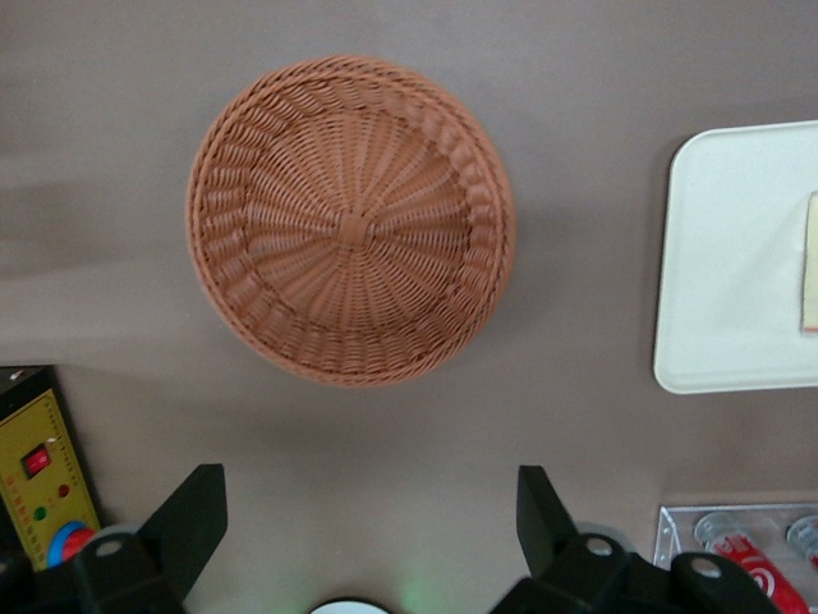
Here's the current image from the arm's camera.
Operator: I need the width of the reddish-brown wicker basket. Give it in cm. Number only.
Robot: 29
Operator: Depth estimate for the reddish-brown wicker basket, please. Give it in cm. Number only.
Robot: 47
